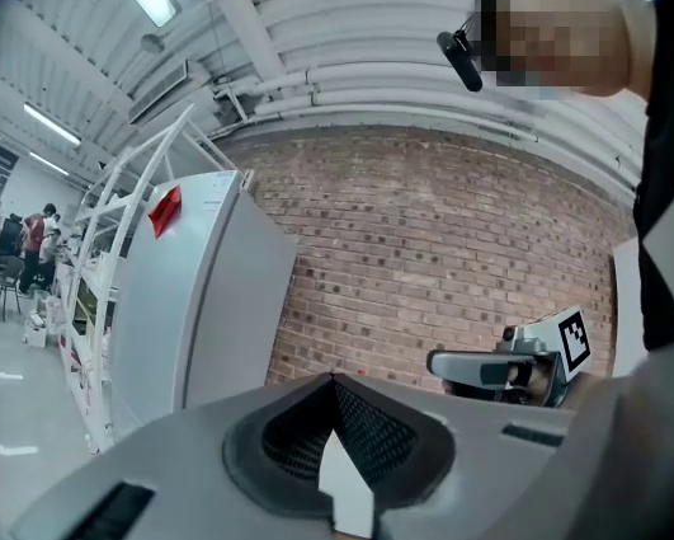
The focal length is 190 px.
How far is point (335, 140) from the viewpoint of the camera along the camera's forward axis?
1.266 meters

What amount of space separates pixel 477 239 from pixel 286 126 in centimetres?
169.2

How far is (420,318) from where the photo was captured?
862 mm

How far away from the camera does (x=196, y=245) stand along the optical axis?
0.445 m

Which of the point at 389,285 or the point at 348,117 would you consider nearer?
the point at 389,285

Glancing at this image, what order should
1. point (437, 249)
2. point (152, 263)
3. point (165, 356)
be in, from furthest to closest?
point (437, 249) → point (152, 263) → point (165, 356)

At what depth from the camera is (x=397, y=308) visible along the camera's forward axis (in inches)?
35.30

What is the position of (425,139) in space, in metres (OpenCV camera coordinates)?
(0.616, -0.908, 1.134)

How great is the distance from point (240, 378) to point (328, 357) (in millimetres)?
424

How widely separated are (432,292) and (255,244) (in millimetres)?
818

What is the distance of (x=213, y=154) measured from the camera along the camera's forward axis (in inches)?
38.97

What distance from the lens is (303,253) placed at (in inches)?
42.05

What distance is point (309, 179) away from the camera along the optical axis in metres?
1.205

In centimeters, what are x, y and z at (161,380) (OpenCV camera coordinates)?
(-49.6, 30.8, 36.9)

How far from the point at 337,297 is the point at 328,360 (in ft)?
1.047

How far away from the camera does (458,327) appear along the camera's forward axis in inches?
32.10

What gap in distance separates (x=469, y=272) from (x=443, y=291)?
17.4 cm

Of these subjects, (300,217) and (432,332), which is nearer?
(432,332)

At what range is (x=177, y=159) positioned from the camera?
87.1cm

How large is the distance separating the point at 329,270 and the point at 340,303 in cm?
18.7

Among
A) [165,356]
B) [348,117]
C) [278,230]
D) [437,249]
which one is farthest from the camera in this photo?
[348,117]

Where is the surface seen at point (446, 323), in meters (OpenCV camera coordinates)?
(0.526, 0.250, 0.832)

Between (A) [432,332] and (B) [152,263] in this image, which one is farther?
(A) [432,332]
